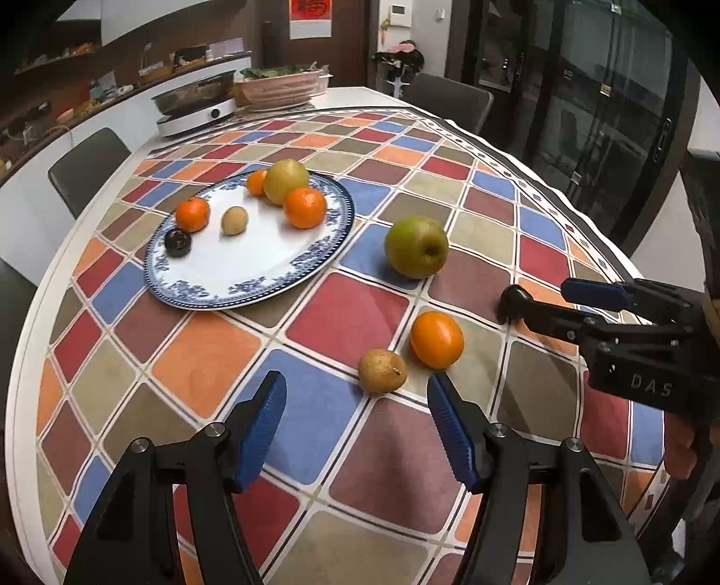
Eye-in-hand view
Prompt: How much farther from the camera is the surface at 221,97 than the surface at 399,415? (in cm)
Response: 38.3 centimetres

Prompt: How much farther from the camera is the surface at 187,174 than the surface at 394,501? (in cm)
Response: 23.6 centimetres

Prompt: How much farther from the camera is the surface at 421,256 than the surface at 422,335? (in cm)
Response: 3.1 centimetres

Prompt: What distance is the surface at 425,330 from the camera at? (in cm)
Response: 15.9 centimetres

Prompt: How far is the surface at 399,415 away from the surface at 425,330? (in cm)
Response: 5.3 centimetres

